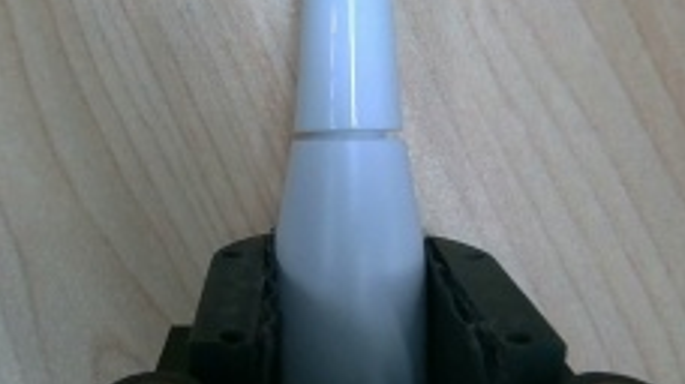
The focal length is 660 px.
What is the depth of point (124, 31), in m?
0.104
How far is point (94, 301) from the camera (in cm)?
11.1
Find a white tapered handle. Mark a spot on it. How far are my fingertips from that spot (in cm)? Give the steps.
Where the fingertips would meet: pixel (345, 286), depth ≈ 11.2 cm
White tapered handle: pixel (344, 70), depth ≈ 8.0 cm
Forward = object depth - fingertip depth = 8.0 - 11.2 = -3.2 cm
Right of the fingertips ≈ -0.3 cm
Down from the fingertips ≈ -2.8 cm
Total distance = √(forward² + right² + down²) = √((-3.2)² + (-0.3)² + (-2.8)²) = 4.3 cm
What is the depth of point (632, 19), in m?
0.108
